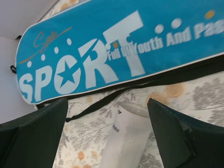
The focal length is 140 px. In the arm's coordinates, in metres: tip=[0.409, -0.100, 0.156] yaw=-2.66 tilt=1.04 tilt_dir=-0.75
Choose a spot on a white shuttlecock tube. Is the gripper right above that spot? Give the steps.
White shuttlecock tube: pixel (127, 136)
Going straight down, the gripper lands at: (143, 99)
Gap right in the picture ~ -0.006 m
Gap up in the picture ~ -0.058 m
Picture right, in the arm's axes = (cos(yaw), sin(yaw)) = (cos(-2.66), sin(-2.66)) = (-0.886, -0.463)
Picture up, in the arm's axes = (-sin(yaw), cos(yaw)) = (0.463, -0.886)
Move = gap right * picture right + gap up * picture up = -0.006 * (-0.886, -0.463) + (-0.058) * (0.463, -0.886) = (-0.022, 0.054) m
Goal = tip + move = (0.409, -0.100) + (-0.022, 0.054) = (0.387, -0.046) m
Length of the move = sqrt((-0.022)**2 + 0.054**2) = 0.058 m
Lined up (within 0.02 m)? 0.058 >= 0.02, so no
